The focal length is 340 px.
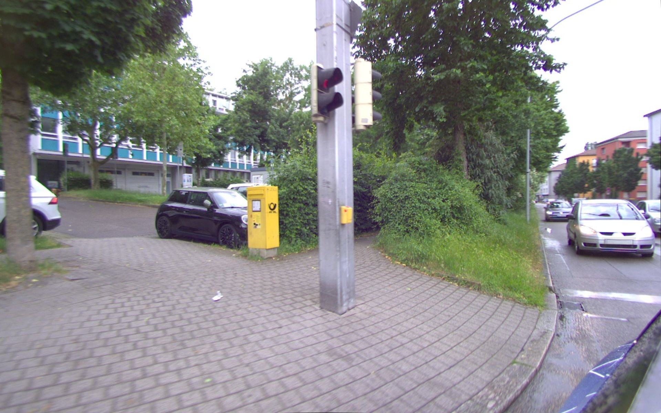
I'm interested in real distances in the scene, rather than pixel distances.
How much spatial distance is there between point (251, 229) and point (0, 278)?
367 cm

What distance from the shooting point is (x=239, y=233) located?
6960 mm

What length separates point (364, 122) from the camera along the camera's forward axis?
4430mm

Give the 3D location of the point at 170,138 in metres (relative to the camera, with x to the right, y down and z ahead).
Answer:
(-9.37, -3.68, 20.53)

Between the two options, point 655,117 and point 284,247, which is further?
point 655,117

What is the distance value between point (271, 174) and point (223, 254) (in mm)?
2034

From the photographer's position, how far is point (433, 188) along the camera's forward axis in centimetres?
809

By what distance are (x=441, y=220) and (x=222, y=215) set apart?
5.09 m

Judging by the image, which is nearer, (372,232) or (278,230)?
(278,230)

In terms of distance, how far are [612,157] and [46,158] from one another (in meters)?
104

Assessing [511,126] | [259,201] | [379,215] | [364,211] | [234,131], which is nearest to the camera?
[259,201]

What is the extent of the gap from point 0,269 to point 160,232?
16.3 ft

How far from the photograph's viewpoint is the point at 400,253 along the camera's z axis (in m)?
6.87

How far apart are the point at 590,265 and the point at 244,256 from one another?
25.7 feet

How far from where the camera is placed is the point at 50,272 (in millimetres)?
4812

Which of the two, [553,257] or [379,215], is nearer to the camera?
[379,215]

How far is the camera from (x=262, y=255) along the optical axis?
22.1 ft

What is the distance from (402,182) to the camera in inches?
325

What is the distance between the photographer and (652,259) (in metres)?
8.43

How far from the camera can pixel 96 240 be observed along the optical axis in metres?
8.20

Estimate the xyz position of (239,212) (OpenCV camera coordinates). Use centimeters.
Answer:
(-209, 23, 821)

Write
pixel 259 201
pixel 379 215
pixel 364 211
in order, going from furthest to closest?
pixel 364 211
pixel 379 215
pixel 259 201

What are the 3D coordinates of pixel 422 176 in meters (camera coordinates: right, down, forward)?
(2.38, -0.62, 8.42)
